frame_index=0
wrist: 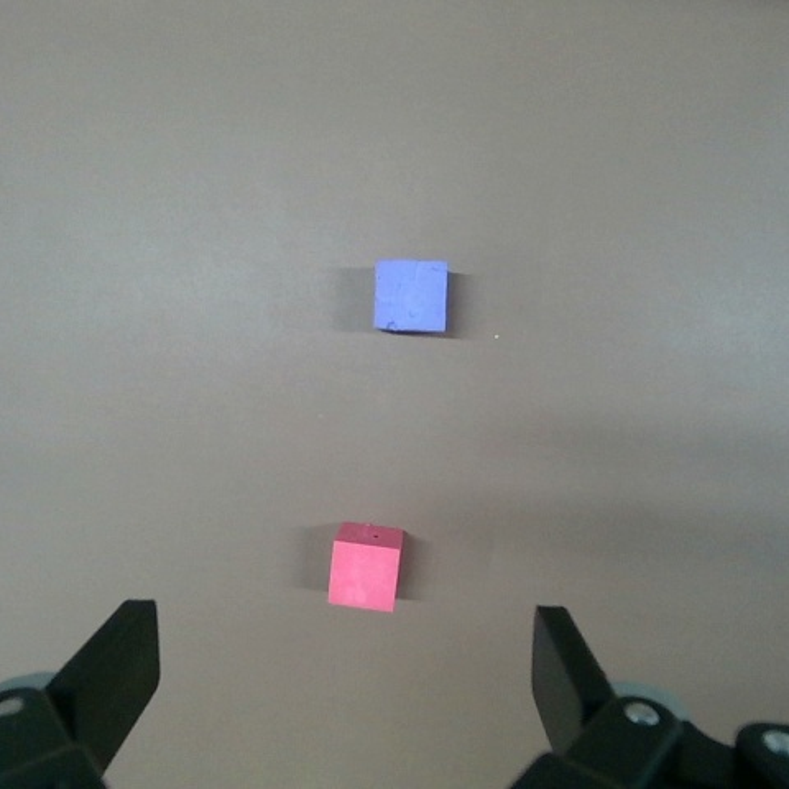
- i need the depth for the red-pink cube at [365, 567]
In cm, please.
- 56.8 cm
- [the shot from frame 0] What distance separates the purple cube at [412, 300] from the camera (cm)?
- 54.7 cm
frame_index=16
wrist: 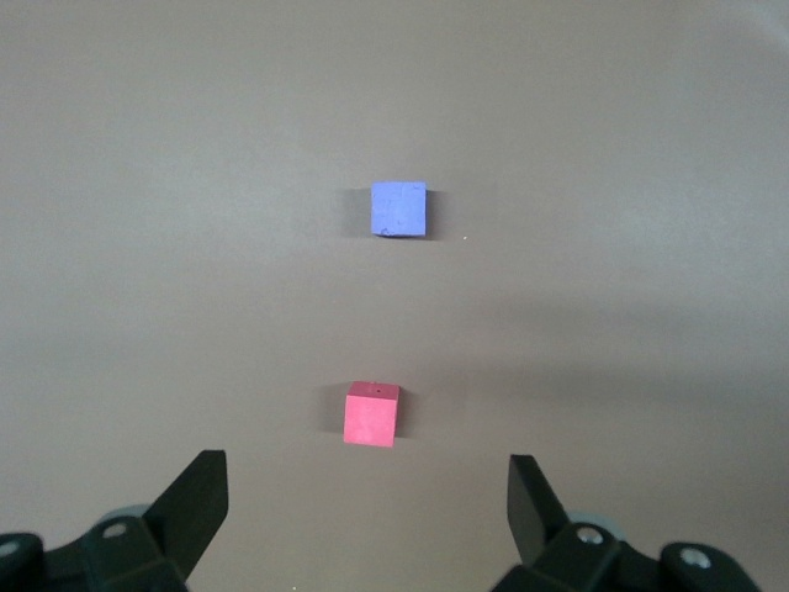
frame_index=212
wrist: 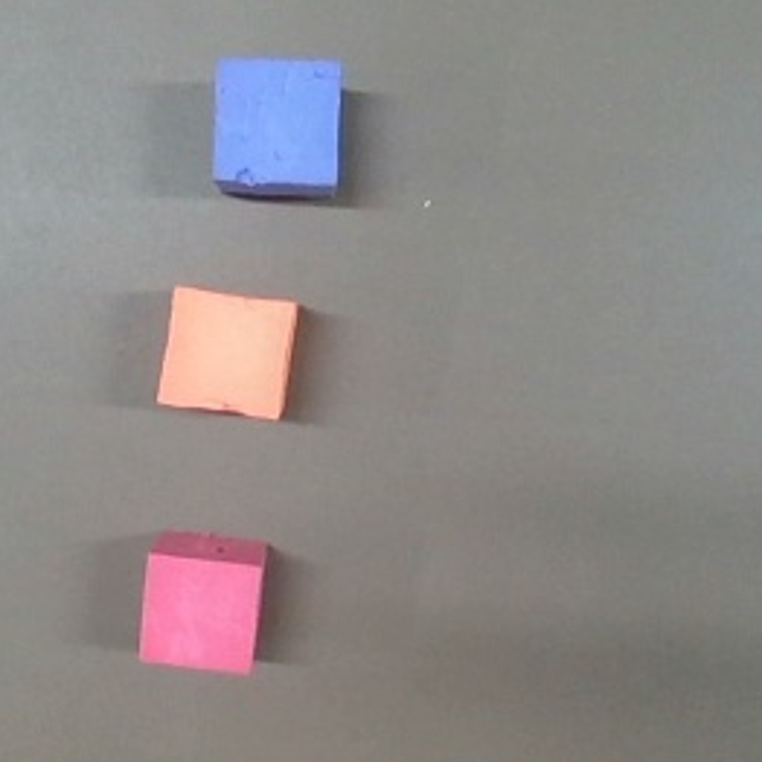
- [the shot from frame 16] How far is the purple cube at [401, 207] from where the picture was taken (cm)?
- 54.1 cm
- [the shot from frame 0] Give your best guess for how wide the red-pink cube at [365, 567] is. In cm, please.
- 6.2 cm
